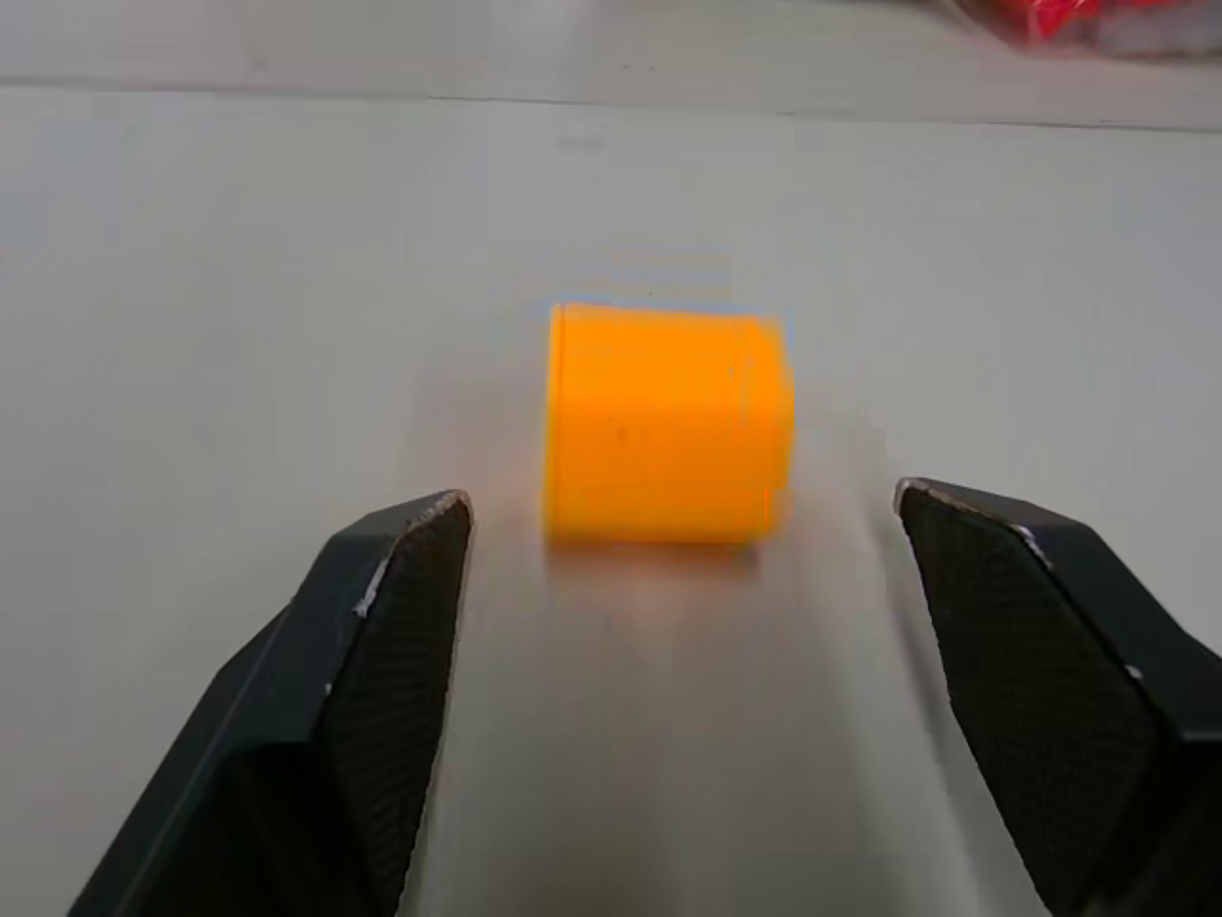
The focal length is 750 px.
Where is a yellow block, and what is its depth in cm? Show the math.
Pixel: (667, 423)
Edge pixels: (547, 423), (793, 432)
Size in pixels = sqrt((793 - 547)**2 + (432 - 423)**2) = 246 px
True size ~ 3.2 cm
Depth = focal length * true size / size in pixels = 750 * 3.2 / 246 = 9.8 cm
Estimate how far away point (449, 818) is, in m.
0.08
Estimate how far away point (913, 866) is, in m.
0.08
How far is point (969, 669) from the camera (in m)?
0.08
